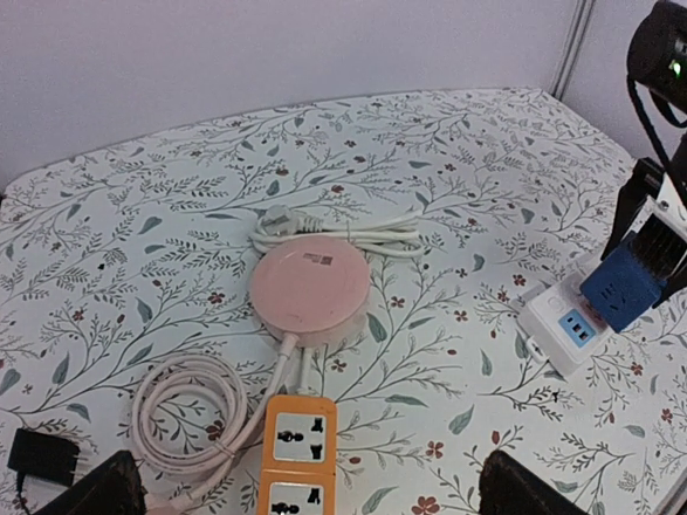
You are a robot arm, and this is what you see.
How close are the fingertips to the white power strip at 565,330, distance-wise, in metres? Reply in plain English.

The white power strip at 565,330 is located 0.319m from the end effector's fingertips.

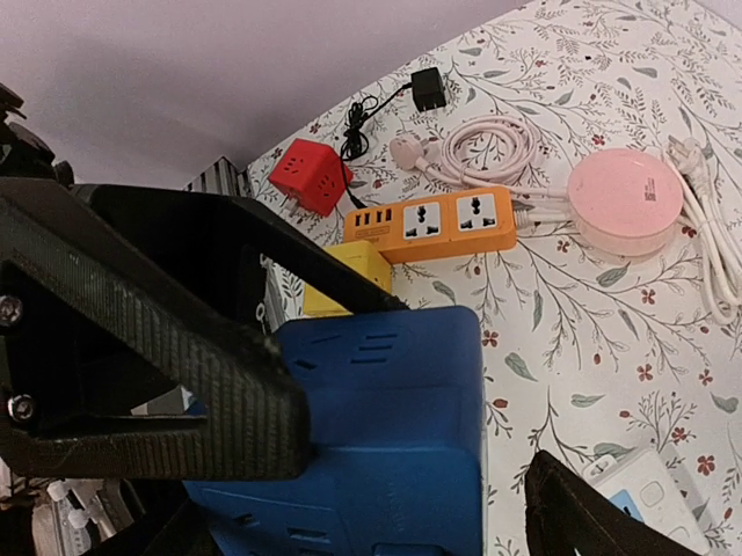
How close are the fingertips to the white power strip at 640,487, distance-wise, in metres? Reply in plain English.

The white power strip at 640,487 is located 0.225m from the end effector's fingertips.

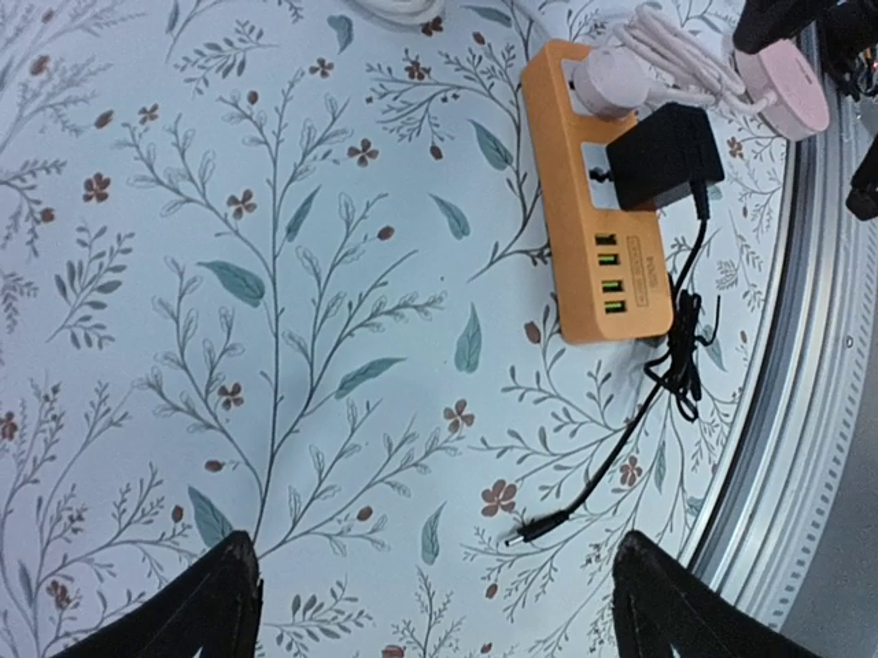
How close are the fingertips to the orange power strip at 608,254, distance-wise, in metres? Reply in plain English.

The orange power strip at 608,254 is located 0.158m from the end effector's fingertips.

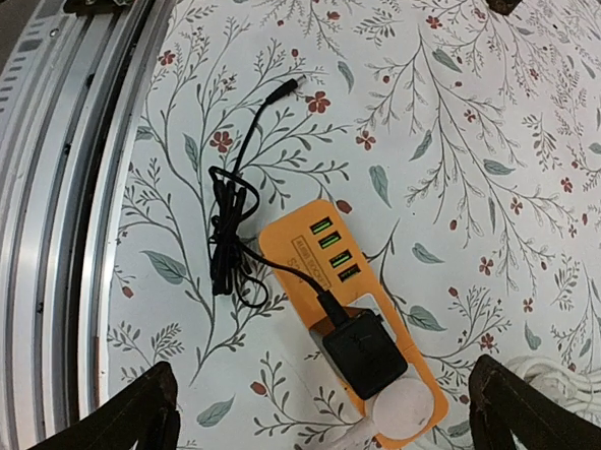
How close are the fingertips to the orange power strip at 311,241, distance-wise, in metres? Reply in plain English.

The orange power strip at 311,241 is located 0.105m from the end effector's fingertips.

